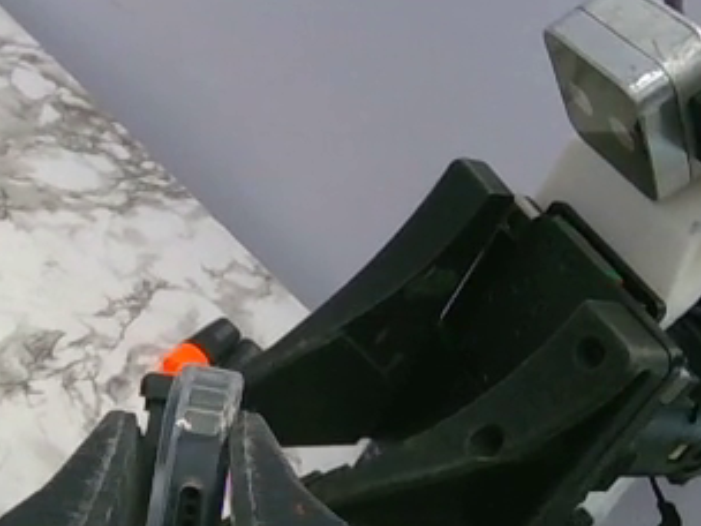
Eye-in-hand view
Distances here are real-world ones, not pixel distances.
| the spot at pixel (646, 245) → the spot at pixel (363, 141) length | 60cm |
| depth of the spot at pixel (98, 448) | 12cm |
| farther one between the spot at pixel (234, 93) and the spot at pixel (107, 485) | the spot at pixel (234, 93) |
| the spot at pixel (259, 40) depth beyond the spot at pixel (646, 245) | 59cm |
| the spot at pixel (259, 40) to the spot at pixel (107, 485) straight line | 77cm |
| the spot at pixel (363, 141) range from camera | 83cm |
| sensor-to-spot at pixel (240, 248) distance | 84cm |
